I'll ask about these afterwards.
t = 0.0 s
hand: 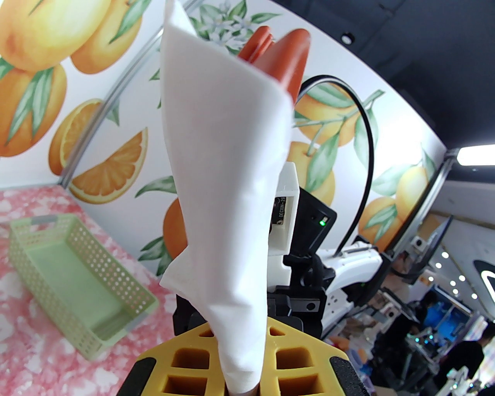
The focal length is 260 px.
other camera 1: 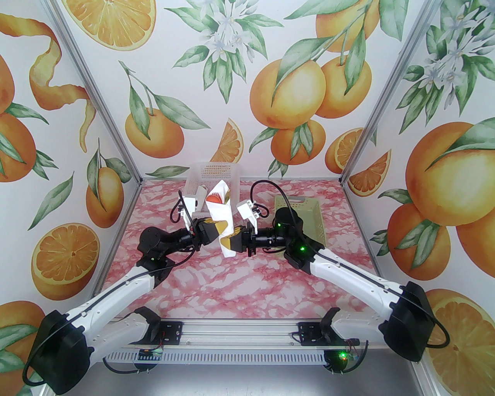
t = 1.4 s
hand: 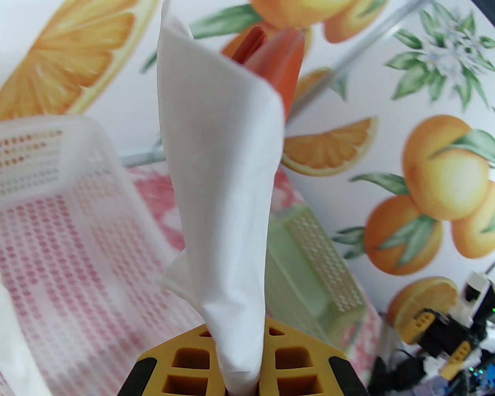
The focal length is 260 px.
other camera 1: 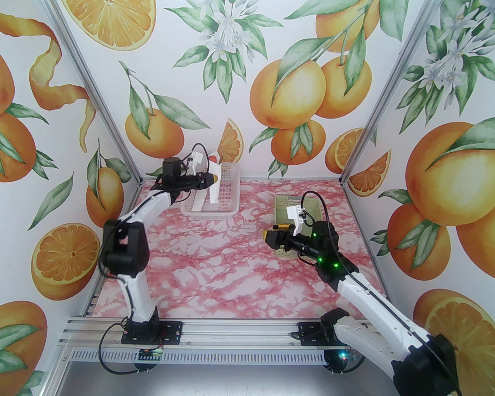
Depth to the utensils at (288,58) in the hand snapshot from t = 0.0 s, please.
5.5 centimeters
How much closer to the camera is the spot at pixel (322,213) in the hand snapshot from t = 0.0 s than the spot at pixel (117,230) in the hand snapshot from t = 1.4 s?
11.8 centimeters
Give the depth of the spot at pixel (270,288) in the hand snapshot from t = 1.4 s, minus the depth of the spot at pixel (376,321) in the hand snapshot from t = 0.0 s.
-36.6 centimeters
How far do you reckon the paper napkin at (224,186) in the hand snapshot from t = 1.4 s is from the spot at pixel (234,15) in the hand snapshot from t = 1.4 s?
34.2 centimeters
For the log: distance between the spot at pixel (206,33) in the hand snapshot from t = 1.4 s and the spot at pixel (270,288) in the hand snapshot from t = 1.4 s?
39.6 centimeters
